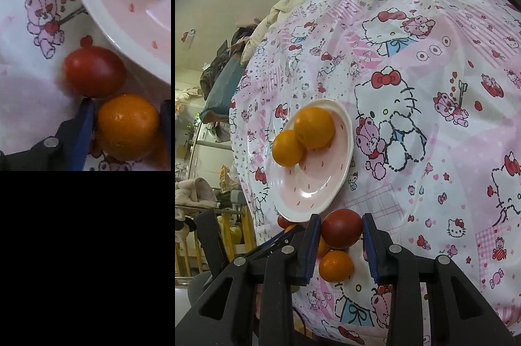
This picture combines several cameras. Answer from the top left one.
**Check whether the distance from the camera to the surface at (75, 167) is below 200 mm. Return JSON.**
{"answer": true}

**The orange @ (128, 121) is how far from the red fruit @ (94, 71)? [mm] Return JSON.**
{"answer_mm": 34}

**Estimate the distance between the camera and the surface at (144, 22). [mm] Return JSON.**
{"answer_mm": 134}

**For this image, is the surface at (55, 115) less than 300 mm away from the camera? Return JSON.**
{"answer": true}

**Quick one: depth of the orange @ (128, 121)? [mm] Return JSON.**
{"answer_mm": 104}

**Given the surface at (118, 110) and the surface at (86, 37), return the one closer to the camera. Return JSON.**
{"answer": "surface at (118, 110)"}

